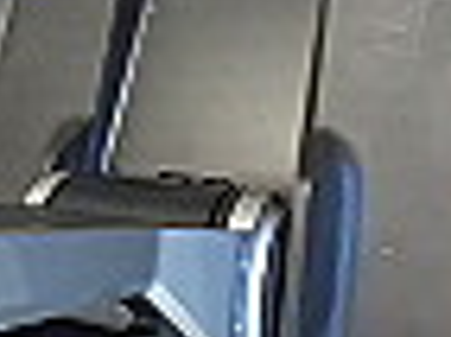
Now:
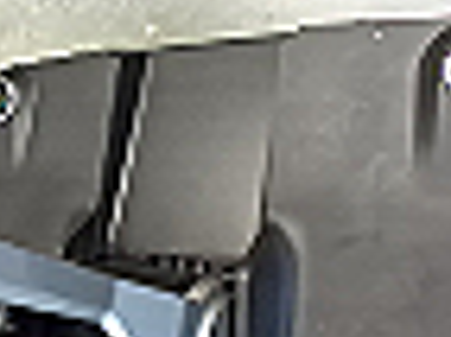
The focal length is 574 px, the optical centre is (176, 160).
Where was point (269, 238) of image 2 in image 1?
[327, 149]
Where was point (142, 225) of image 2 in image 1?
[152, 137]
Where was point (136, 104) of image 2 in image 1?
[143, 4]
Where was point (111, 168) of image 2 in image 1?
[112, 75]
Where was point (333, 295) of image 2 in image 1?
[407, 215]
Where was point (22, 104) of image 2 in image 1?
out of view
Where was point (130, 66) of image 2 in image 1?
out of view
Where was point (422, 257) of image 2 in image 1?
out of view
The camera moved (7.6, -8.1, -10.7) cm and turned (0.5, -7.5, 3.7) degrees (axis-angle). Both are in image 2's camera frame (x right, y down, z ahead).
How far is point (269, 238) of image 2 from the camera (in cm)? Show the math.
In image 1: (327, 149)
Lens distortion: small
Corrected for the turn = (327, 149) rotated by (-0.5, 7.5, -3.7) degrees = (410, 141)
Shift in x = 410 - 269 = 141 px
Pixels from centre = 410 - 176 = 234 px
Depth = (focal length * move right - pixels from centre * move ahead) / shift = (574 * 7.6 - 234 * (-10.7)) / 141 = (4362.4 - (-2503.8)) / 141 = 6866.2 / 141 = 48.7 cm
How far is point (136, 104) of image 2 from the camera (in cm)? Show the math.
In image 1: (143, 4)
Lens distortion: small
Corrected for the turn = (143, 4) rotated by (-0.5, 7.5, -3.7) degrees = (208, 9)
Shift in y = 9 - 104 = -95 px
Pixels from centre = 9 - 160 = -151 px
Depth = (focal length * move down - pixels from centre * move ahead) / shift = (574 * (-8.1) - (-151) * (-10.7)) / (-95) = (-4649.4 - 1615.7) / (-95) = -6265.1 / (-95) = 65.9 cm
